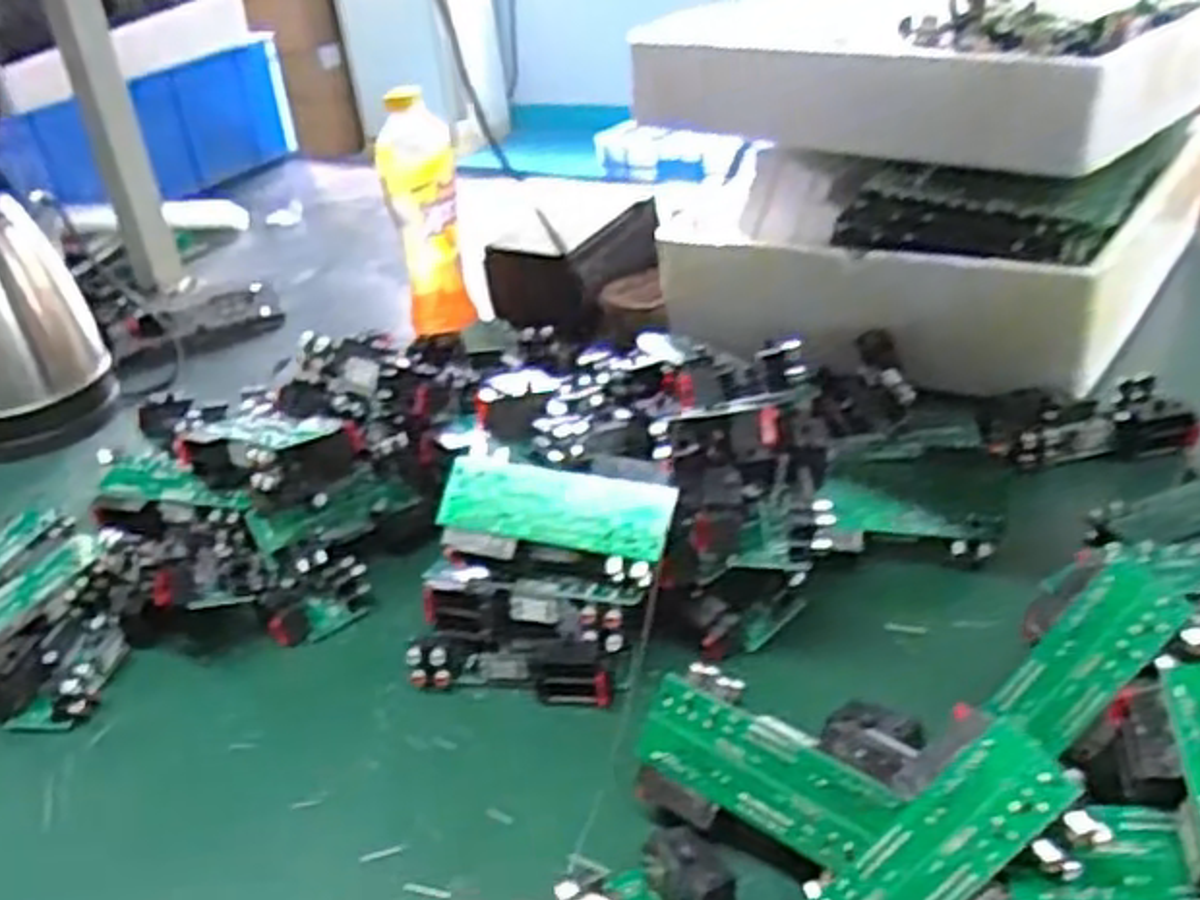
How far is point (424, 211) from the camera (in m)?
0.945
